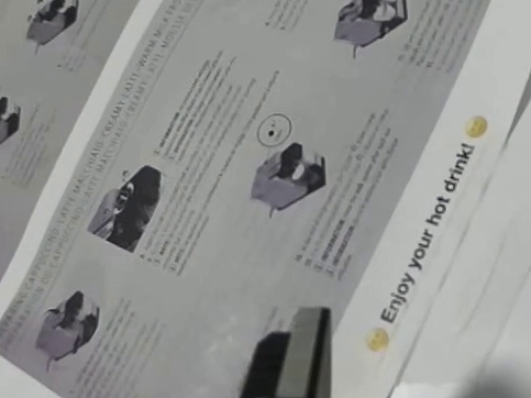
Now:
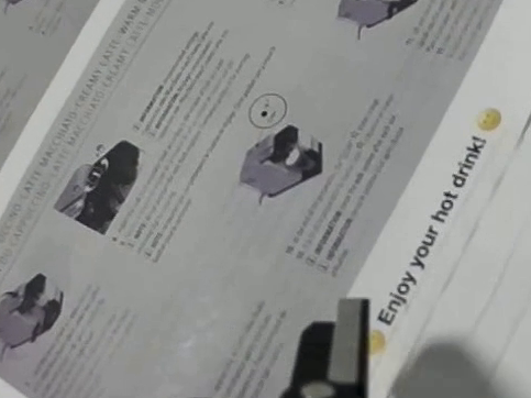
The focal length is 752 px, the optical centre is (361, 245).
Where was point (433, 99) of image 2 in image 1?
[424, 111]
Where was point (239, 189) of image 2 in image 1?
[251, 204]
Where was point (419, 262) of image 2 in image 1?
[416, 263]
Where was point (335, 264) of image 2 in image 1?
[341, 269]
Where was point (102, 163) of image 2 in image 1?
[128, 187]
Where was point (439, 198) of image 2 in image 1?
[432, 203]
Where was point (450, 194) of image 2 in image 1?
[442, 198]
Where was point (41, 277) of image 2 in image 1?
[79, 294]
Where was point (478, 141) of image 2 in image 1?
[467, 147]
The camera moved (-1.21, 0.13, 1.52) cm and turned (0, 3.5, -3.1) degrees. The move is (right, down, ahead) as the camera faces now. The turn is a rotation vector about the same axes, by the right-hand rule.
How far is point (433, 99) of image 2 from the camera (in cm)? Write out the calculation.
Same point in image 1: (424, 111)
Lens distortion: small
Corrected for the turn = (424, 111) rotated by (0, -3.5, 3.1) degrees = (385, 114)
Parallax in x = 385 - 433 = -48 px
Pixels from centre = 385 - 361 = 24 px
Depth = (focal length * move right - pixels from centre * move ahead) / parallax = (752 * (-1.21) - 24 * 1.52) / (-48) = (-909.92 - 36.48) / (-48) = -946.4 / (-48) = 19.7 cm
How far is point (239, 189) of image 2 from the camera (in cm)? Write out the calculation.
Same point in image 1: (251, 204)
Lens distortion: small
Corrected for the turn = (251, 204) rotated by (0, -3.5, 3.1) degrees = (206, 196)
Parallax in x = 206 - 239 = -33 px
Pixels from centre = 206 - 361 = -155 px
Depth = (focal length * move right - pixels from centre * move ahead) / parallax = (752 * (-1.21) - (-155) * 1.52) / (-33) = (-909.92 - (-235.6)) / (-33) = -674.32 / (-33) = 20.4 cm
